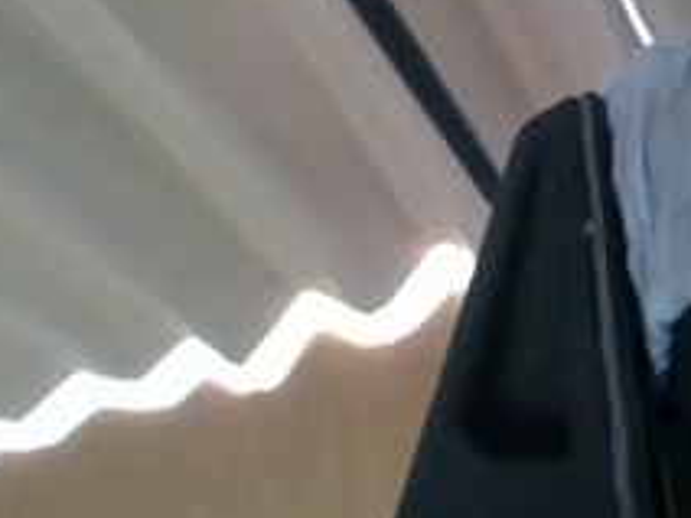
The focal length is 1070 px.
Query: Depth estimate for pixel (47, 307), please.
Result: From the viewpoint of this photo, pixel (47, 307) is 140.8cm away.
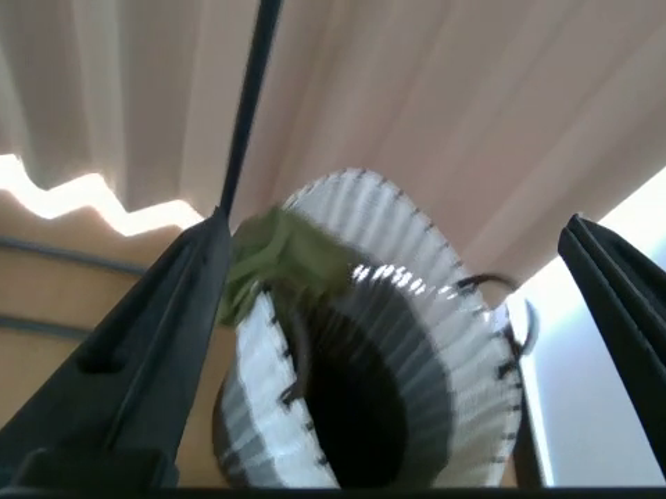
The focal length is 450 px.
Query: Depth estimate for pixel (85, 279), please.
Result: From the viewpoint of this photo, pixel (85, 279) is 98.3cm away.
